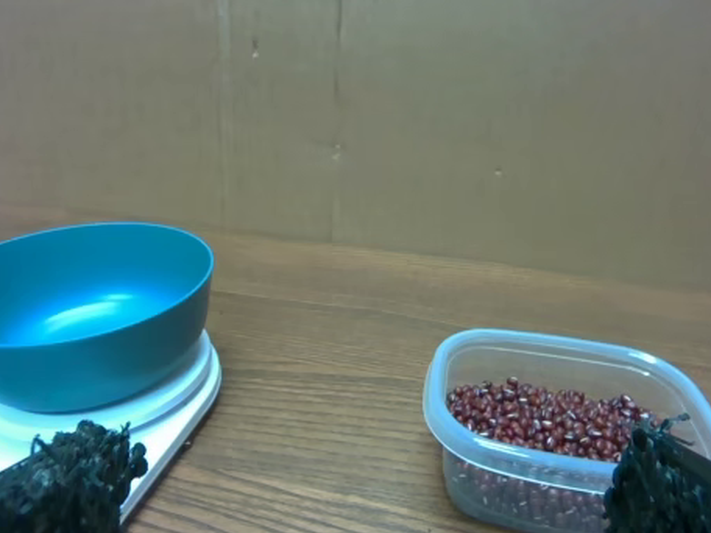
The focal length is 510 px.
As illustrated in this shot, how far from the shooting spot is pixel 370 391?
1.270 feet

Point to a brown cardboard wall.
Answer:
(507,114)

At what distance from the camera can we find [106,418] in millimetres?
302

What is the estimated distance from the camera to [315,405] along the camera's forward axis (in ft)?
1.218

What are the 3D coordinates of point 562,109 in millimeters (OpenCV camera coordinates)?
(220, -166, 526)

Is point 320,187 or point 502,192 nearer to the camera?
point 502,192

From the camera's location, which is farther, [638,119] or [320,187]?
[320,187]

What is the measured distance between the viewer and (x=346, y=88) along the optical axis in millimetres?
570

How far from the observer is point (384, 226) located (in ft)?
2.045

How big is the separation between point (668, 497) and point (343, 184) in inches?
21.94

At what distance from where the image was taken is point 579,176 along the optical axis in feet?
1.798

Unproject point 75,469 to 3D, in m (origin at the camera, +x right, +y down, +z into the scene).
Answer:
(-0.043, 0.031, 0.079)

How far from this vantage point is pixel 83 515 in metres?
0.083

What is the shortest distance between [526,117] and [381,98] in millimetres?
160

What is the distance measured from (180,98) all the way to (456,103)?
1.084ft

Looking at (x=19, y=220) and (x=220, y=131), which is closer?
(x=220, y=131)

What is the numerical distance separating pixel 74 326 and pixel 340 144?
0.344 metres

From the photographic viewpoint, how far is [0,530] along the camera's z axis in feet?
0.213
